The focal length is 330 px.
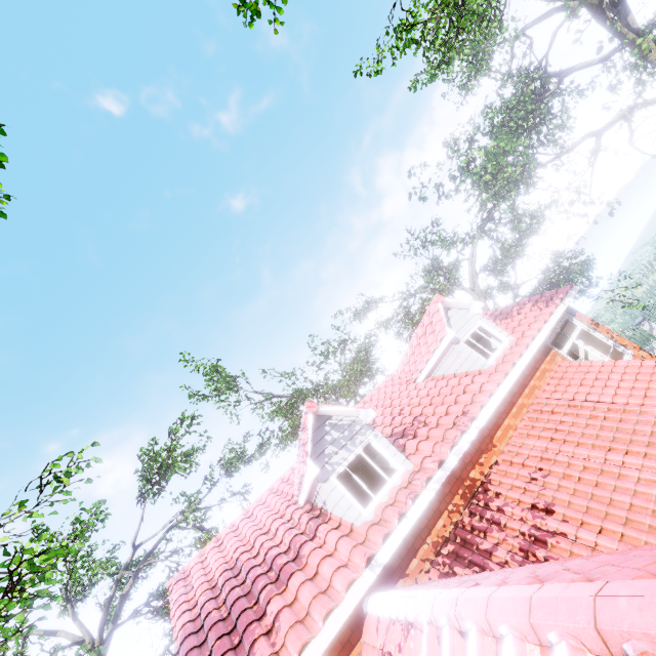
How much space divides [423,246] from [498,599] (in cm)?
2258

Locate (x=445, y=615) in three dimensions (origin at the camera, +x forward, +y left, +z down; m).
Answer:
(3.16, -1.13, 2.77)

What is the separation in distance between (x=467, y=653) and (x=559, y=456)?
6.17m

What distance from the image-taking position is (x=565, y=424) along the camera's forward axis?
8.30 m

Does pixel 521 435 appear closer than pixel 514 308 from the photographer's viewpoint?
Yes

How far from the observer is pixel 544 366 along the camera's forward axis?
10391mm

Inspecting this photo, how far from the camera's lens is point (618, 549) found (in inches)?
213

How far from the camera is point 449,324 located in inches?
433

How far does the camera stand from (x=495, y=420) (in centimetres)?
894

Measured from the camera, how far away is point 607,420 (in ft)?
25.3

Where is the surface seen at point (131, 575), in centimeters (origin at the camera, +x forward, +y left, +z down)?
(1755, 1050, 1324)

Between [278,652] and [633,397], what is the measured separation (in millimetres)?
9393

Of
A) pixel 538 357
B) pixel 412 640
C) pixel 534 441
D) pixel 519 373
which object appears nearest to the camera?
pixel 412 640

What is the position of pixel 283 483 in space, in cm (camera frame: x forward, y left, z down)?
(1119, 152, 530)

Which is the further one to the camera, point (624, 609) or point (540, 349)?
point (540, 349)

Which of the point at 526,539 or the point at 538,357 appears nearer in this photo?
the point at 526,539

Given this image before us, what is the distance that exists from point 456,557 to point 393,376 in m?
8.34

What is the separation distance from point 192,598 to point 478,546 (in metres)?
7.04

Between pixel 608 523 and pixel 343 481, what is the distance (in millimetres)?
4966

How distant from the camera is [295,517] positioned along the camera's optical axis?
869 centimetres

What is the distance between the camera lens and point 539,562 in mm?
5867

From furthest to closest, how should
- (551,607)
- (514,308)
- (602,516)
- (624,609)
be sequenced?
(514,308), (602,516), (551,607), (624,609)

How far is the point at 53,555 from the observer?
4199 mm
